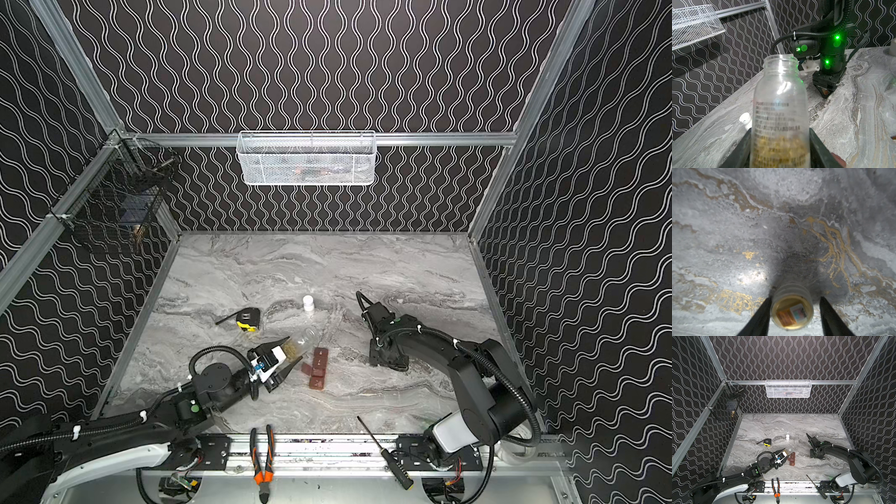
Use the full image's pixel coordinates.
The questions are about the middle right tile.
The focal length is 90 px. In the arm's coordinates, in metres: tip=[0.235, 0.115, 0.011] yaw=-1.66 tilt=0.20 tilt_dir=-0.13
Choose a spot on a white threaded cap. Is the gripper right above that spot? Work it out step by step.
White threaded cap: pixel (791, 311)
Where the gripper would land: (794, 303)
Error right in the image ≈ -0.003 m
Error up in the image ≈ 0.001 m
Image right, in the arm's axes = (cos(yaw), sin(yaw)) = (cos(-1.66), sin(-1.66)) = (-0.089, -0.996)
Image up, in the arm's axes = (-sin(yaw), cos(yaw)) = (0.996, -0.089)
Move = error right × image right + error up × image up = -0.003 × (-0.089, -0.996) + 0.001 × (0.996, -0.089) = (0.001, 0.003) m
Target = tip + move = (0.235, 0.115) + (0.001, 0.003) = (0.236, 0.118) m
Length of the move = √(0.001² + 0.003²) = 0.003 m
Lined up (within 0.02 m)? 0.003 < 0.02, so yes
